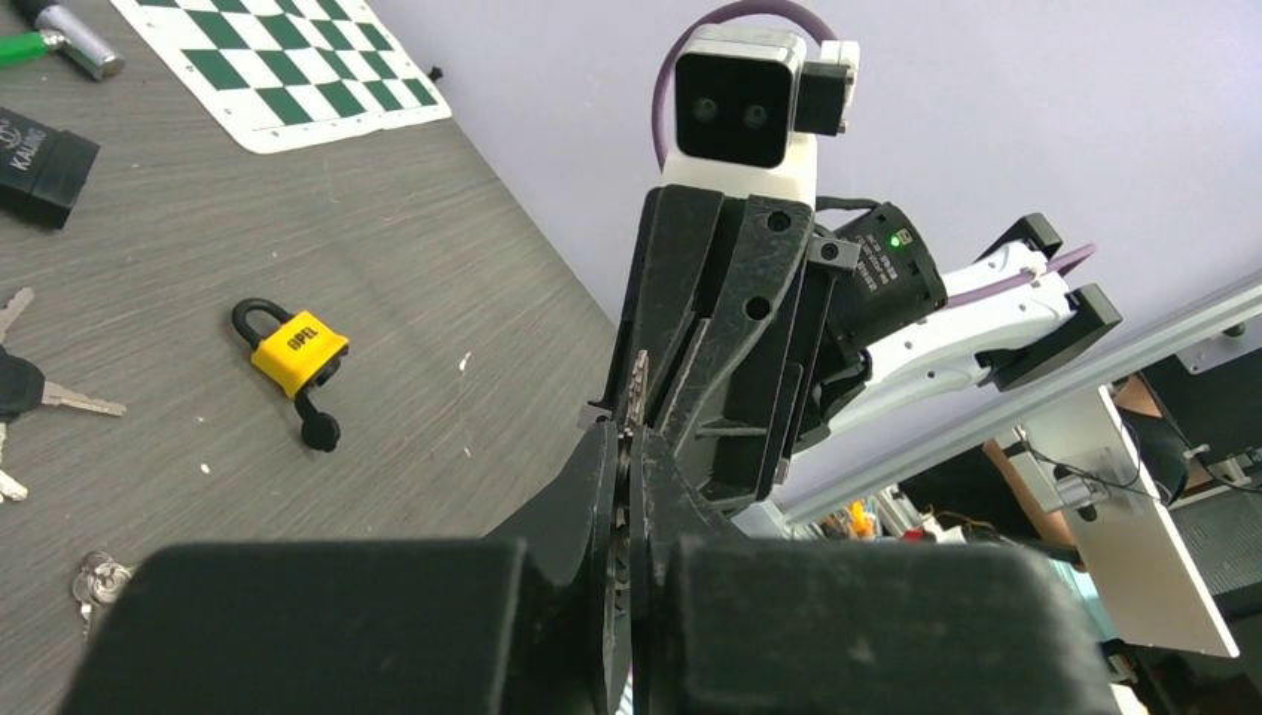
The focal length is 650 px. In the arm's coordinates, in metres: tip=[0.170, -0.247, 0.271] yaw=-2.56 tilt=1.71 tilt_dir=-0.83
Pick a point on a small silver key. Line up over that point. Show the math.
Small silver key: pixel (58, 398)
Where the gripper would land: below the picture
Error right in the picture: about -0.111 m
Error up in the picture: about 0.116 m
Picture right, in the arm's axes = (cos(yaw), sin(yaw)) = (cos(-2.56), sin(-2.56)) = (-0.836, -0.549)
Picture up, in the arm's axes = (-sin(yaw), cos(yaw)) = (0.549, -0.836)
Move = error right * picture right + error up * picture up = -0.111 * (-0.836, -0.549) + 0.116 * (0.549, -0.836) = (0.156, -0.036) m
Target = tip + move = (0.170, -0.247) + (0.156, -0.036) = (0.326, -0.283) m
Length of the move = sqrt(0.156^2 + (-0.036)^2) = 0.160 m
Lined up before moving (within 0.02 m)? 0.160 >= 0.02, so no
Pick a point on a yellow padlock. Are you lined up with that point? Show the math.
Yellow padlock: pixel (299, 353)
Where the gripper would land: below the picture
Error right in the picture: about -0.037 m
Error up in the picture: about 0.202 m
Picture right, in the arm's axes = (cos(yaw), sin(yaw)) = (cos(-2.56), sin(-2.56)) = (-0.836, -0.549)
Picture up, in the arm's axes = (-sin(yaw), cos(yaw)) = (0.549, -0.836)
Move = error right * picture right + error up * picture up = -0.037 * (-0.836, -0.549) + 0.202 * (0.549, -0.836) = (0.142, -0.149) m
Target = tip + move = (0.170, -0.247) + (0.142, -0.149) = (0.312, -0.396) m
Length of the move = sqrt(0.142^2 + (-0.149)^2) = 0.206 m
Lined up (within 0.02 m)? 0.206 >= 0.02, so no
